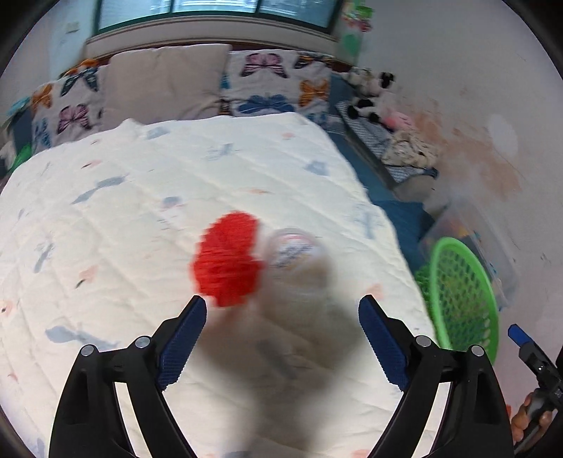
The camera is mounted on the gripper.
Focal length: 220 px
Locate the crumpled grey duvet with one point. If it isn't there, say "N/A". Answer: N/A
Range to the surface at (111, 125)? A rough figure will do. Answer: Somewhere near 0.64m.
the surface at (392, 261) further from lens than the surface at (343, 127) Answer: no
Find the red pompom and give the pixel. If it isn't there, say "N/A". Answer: (224, 260)
